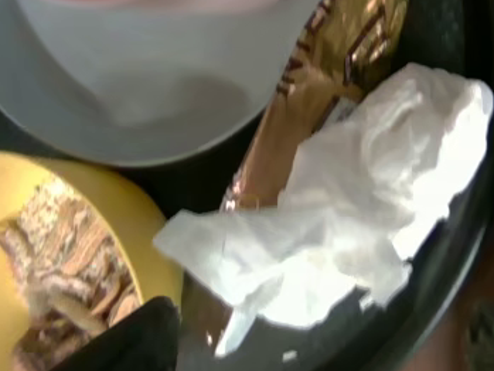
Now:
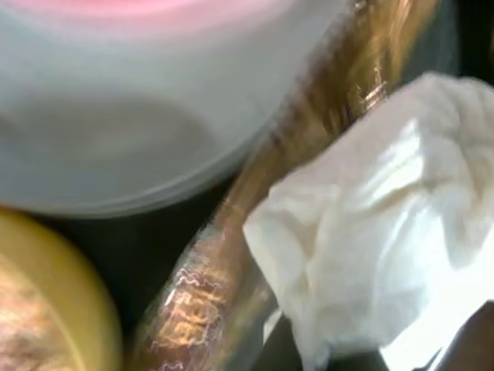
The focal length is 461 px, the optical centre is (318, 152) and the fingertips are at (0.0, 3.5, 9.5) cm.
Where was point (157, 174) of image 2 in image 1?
[208, 131]
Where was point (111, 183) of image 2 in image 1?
[172, 139]
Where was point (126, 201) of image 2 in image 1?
[182, 152]
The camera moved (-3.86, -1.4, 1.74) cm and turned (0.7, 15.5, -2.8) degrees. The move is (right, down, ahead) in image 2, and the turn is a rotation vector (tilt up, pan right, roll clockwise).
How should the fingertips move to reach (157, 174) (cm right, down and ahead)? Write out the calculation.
Same point in image 1: (208, 131)
Lens distortion: small
With the camera's turn undone = (208, 131) rotated by (-0.7, -15.5, 2.8) degrees = (65, 125)
Parallax in x = 65 − 157 = -92 px
Pixels from centre = 65 − 318 = -253 px
Depth = (focal length × move right − pixels from centre × move ahead) / parallax = (461 × (-3.86) − (-253) × 1.74) / (-92) = (-1779.46 − (-440.22)) / (-92) = -1339.24 / (-92) = 14.6 cm
Right of the camera = (x − centre x) × depth / focal length = (157 − 318) × 14.6 / 461 = -5.1 cm
Down from the camera = (y − centre y) × depth / focal length = (174 − 152) × 14.6 / 461 = 0.7 cm
Offset = (right, down, depth) − fingertips = (-5.1, 0.7, 14.6) − (0.0, 3.5, 9.5) = (-5.1, -2.8, 5.1) cm
Between the fingers? no
